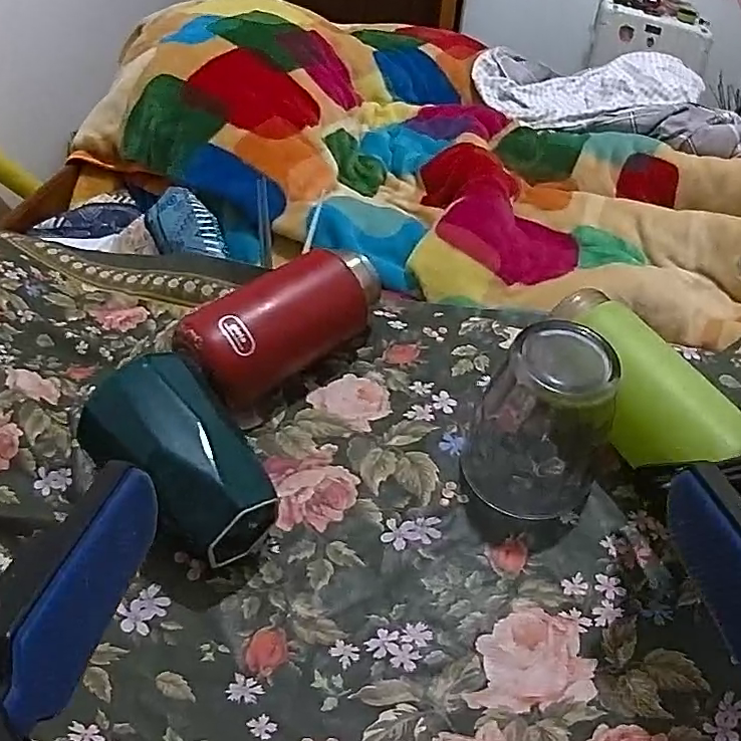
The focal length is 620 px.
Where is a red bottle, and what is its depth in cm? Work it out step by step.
Pixel: (278, 323)
Edge pixels: (256, 279), (311, 364)
Size in the image = √((311 − 256)² + (364 − 279)²) = 101 px
True size ≈ 5.8 cm
Distance from the camera = focal length × true size / size in the image = 620 × 5.8 / 101 = 35.6 cm
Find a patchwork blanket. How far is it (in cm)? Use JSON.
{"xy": [361, 134], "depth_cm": 86.8}
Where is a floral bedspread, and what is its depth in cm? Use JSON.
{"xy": [423, 727], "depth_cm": 21.1}
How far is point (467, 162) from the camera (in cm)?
74.0
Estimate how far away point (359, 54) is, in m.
0.944
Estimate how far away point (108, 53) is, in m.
1.685
